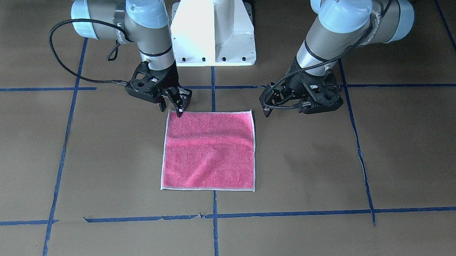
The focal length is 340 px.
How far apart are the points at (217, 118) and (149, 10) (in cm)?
36.1
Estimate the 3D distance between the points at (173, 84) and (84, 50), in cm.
41.7
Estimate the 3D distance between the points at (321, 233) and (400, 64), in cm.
63.5
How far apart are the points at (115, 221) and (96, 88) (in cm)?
41.5
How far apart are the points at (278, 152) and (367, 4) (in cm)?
44.4
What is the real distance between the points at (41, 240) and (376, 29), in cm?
84.1
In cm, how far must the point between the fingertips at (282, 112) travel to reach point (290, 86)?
12.6
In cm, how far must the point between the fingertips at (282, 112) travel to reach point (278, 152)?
13.4
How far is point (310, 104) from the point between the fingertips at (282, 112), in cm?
18.2
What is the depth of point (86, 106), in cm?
95.5
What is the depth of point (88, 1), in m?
0.679
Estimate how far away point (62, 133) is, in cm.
91.6
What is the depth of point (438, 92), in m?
1.029
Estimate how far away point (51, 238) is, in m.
0.798
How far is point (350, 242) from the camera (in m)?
0.820
